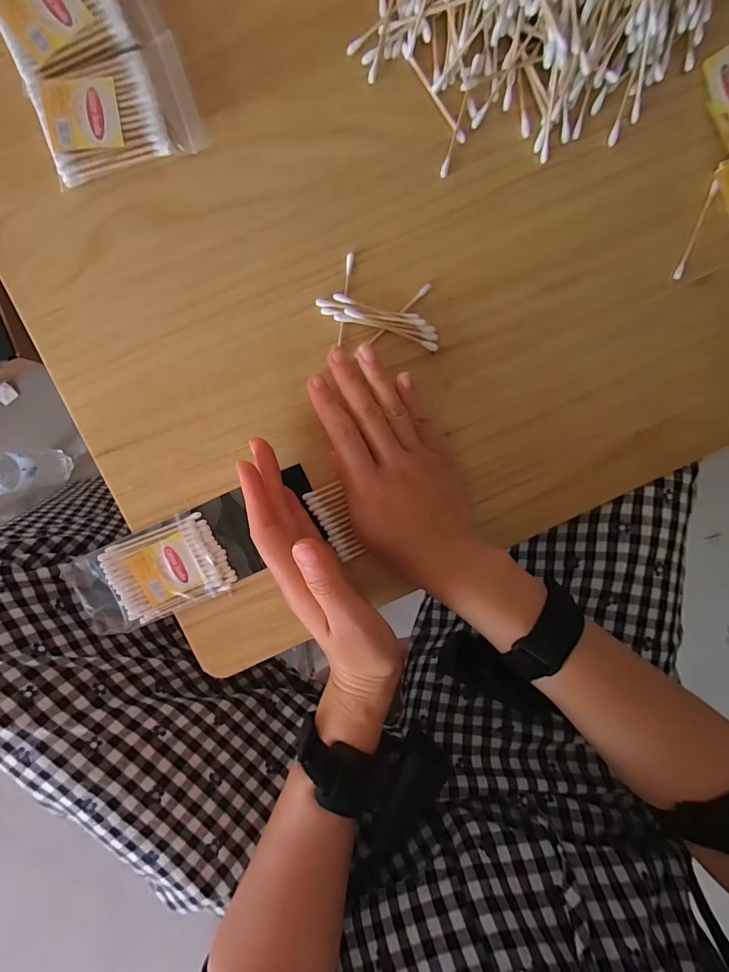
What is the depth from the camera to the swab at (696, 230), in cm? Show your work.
Edge pixels: (718, 179), (675, 281)
Actual size across the line of sight ≈ 8.1 cm
Size in the image = √((718 - 675)² + (281 - 179)²) = 111 px
Focal length ≈ 410 px
Depth = focal length · actual size / size in the image = 410 · 8.1 / 111 = 29.9 cm
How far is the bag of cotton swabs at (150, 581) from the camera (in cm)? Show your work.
Edge pixels: (81, 607), (221, 548)
Actual size across the line of sight ≈ 11.0 cm
Size in the image = √((221 - 81)² + (607 - 548)²) = 152 px
Depth = focal length · actual size / size in the image = 410 · 11.0 / 152 = 29.7 cm
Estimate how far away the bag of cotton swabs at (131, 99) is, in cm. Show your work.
Edge pixels: (45, 138), (190, 87)
Actual size across the line of sight ≈ 9.6 cm
Size in the image = √((190 - 45)² + (138 - 87)²) = 154 px
Depth = focal length · actual size / size in the image = 410 · 9.6 / 154 = 25.6 cm
